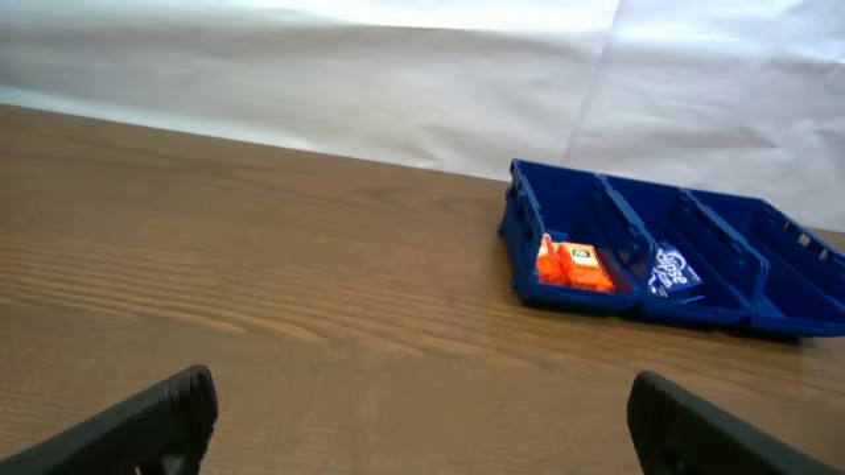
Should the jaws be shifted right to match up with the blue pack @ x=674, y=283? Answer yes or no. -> yes
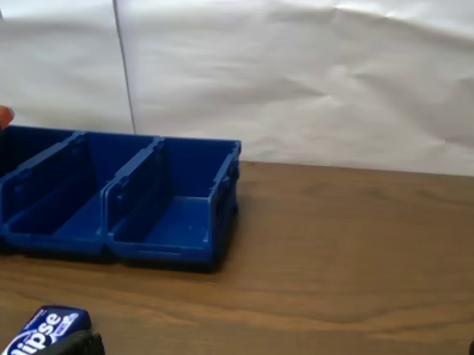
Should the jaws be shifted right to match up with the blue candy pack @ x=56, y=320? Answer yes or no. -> no
